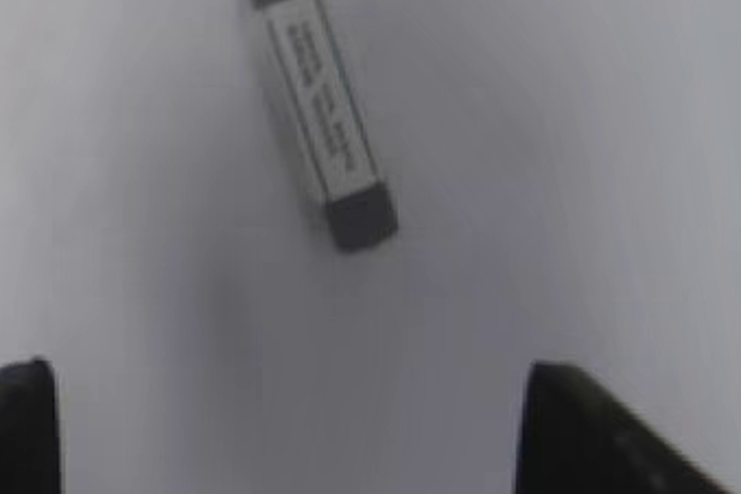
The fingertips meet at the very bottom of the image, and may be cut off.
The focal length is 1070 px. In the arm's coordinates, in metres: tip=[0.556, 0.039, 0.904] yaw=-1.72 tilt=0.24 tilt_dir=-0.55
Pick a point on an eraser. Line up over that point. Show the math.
Eraser: at (342, 175)
Spot straight below the gripper: (224, 227)
Error right in the picture ≈ 0.025 m
Error up in the picture ≈ 0.014 m
Picture right, in the arm's axes = (cos(yaw), sin(yaw)) = (cos(-1.72), sin(-1.72)) = (-0.149, -0.989)
Picture up, in the arm's axes = (-sin(yaw), cos(yaw)) = (0.989, -0.149)
Move = error right · picture right + error up · picture up = 0.025 · (-0.149, -0.989) + 0.014 · (0.989, -0.149) = (0.010, -0.027) m
Target = tip + move = (0.556, 0.039) + (0.010, -0.027) = (0.566, 0.012) m
Distance to move = √(0.010² + (-0.027)²) = 0.029 m
Lined up before moving (within 0.02 m)? 0.029 ≥ 0.02, so no
